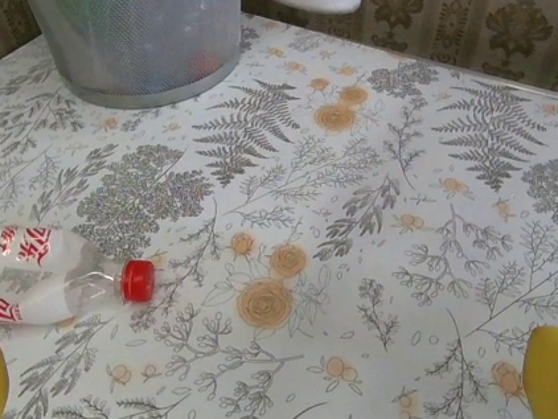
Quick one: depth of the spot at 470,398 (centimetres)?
33.1 centimetres

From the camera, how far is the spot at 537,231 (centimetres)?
41.4 centimetres

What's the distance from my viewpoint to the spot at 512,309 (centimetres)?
37.0 centimetres

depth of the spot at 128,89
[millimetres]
501 millimetres

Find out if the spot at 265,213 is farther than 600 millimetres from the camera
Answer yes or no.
no

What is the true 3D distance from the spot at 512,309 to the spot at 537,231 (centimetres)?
7.9 centimetres

